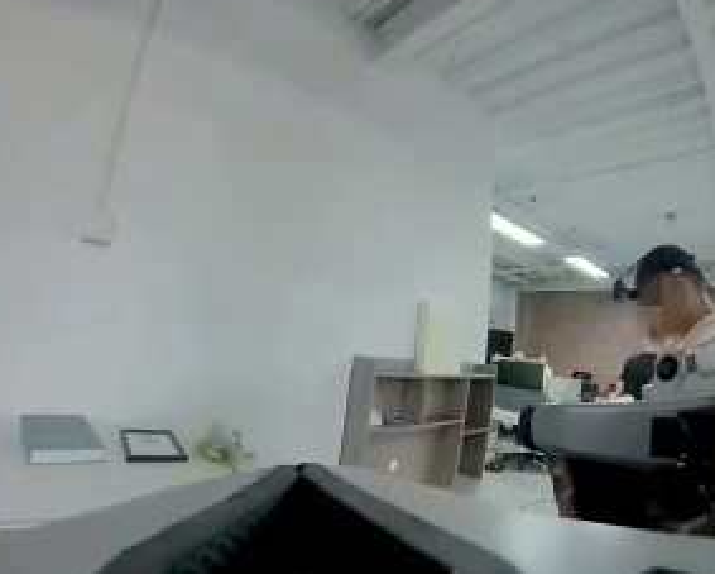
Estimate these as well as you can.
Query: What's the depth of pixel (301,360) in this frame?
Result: 1.41 metres
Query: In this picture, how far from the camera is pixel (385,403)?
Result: 1.67 metres
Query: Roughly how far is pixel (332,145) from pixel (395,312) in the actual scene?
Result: 0.79 metres
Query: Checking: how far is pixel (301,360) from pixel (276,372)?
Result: 0.12 metres
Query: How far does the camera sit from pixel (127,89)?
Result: 1.01 metres
